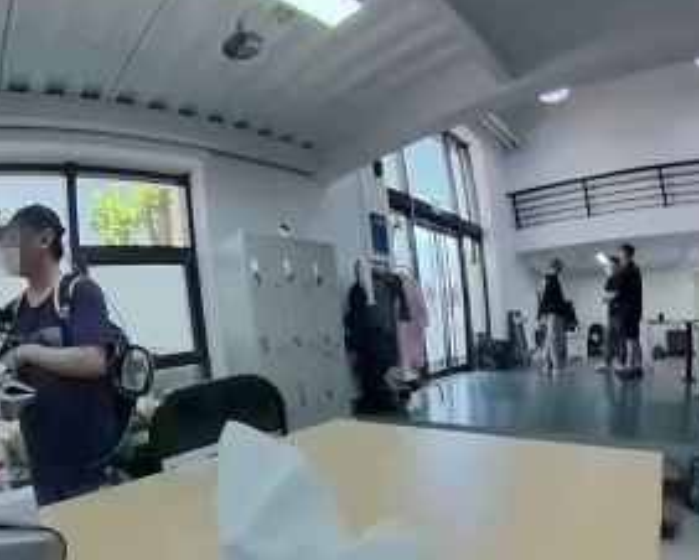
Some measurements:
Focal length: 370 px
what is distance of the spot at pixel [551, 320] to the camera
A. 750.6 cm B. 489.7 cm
B. 489.7 cm
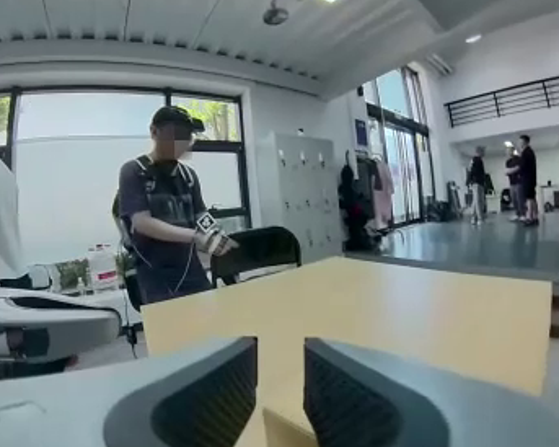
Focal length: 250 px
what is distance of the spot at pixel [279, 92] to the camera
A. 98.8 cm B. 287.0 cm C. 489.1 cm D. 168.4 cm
B. 287.0 cm
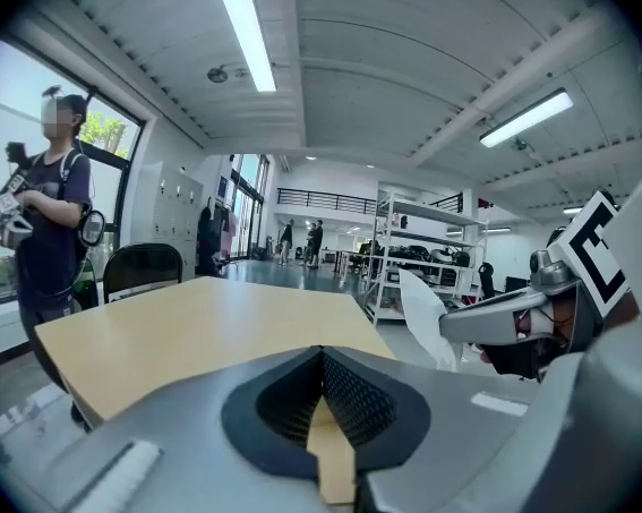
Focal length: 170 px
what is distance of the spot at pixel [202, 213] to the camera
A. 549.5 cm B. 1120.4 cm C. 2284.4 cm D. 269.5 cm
D. 269.5 cm
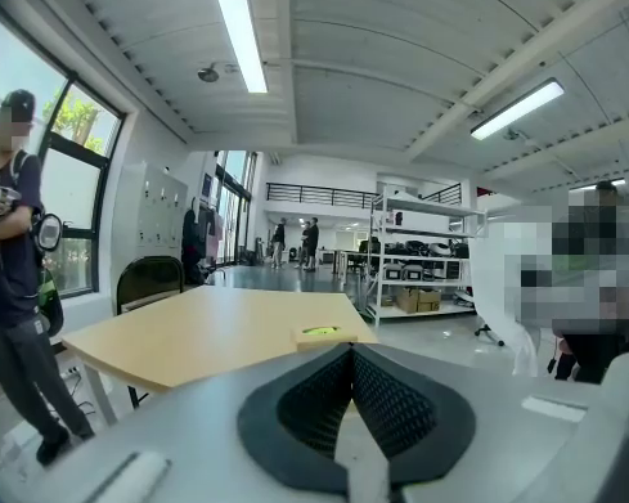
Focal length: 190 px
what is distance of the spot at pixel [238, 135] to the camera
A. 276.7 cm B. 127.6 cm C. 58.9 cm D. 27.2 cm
A. 276.7 cm
